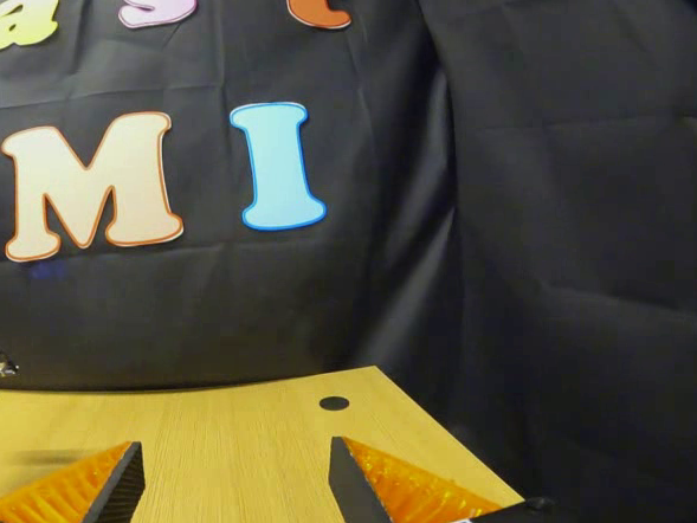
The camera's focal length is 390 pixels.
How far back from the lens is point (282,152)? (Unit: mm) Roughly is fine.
766 mm.
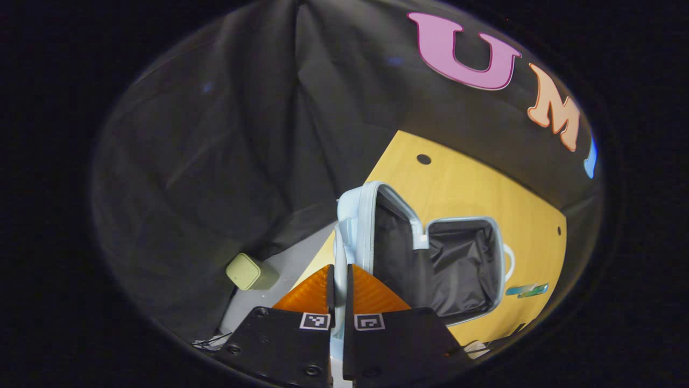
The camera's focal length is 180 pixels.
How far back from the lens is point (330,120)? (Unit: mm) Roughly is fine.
667 mm.
